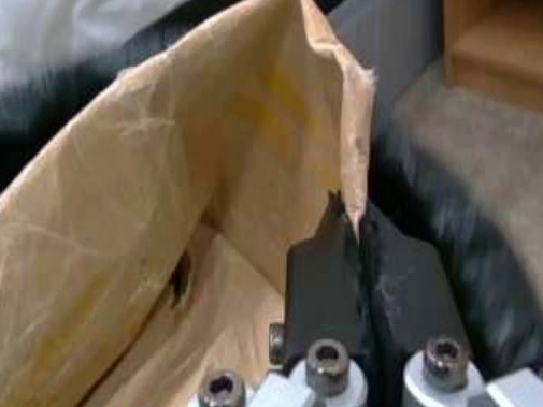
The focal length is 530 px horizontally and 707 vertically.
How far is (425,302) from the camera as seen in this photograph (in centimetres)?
10.5

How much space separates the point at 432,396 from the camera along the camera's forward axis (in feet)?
0.29

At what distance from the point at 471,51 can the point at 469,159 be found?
18.4 cm

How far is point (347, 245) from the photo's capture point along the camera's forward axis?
0.12 metres

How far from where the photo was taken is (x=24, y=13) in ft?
1.74

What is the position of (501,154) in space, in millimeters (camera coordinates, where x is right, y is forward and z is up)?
(381, 847, 62)

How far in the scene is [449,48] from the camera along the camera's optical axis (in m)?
0.97

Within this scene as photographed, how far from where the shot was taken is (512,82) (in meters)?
0.91

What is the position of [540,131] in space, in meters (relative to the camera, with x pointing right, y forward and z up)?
(0.453, 0.859, 0.091)

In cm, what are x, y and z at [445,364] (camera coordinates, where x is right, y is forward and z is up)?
(3.0, 8.8, -2.1)

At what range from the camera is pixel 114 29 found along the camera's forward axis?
60.4 centimetres

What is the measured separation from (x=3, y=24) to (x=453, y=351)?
536 millimetres

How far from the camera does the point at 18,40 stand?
53.3cm

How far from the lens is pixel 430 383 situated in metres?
0.09
